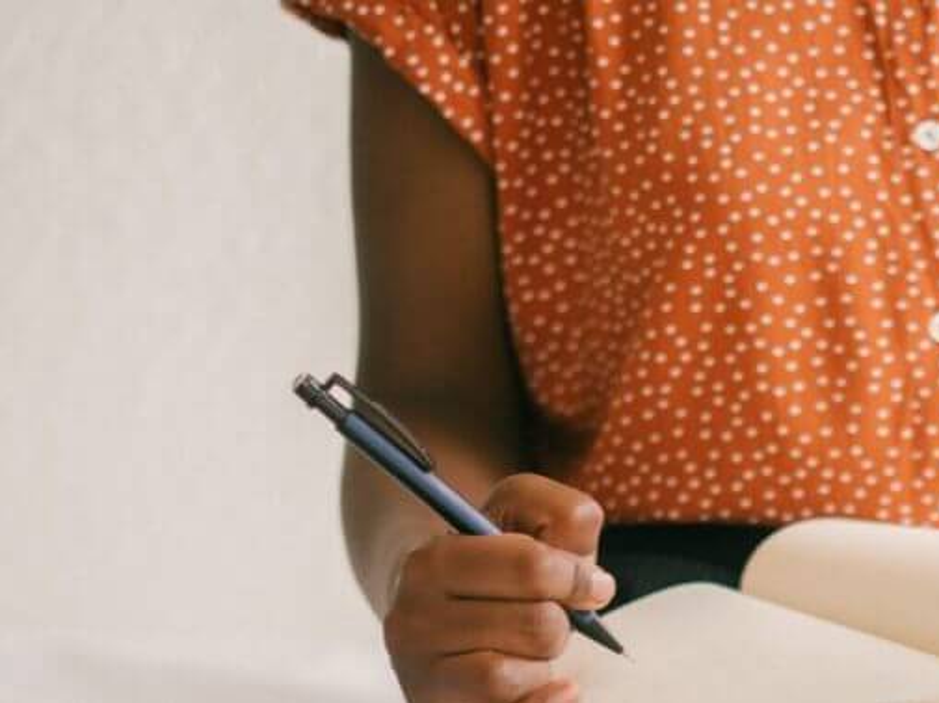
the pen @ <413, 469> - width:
12 mm.
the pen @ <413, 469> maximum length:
131 mm.
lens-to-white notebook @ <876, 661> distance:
1120 mm.
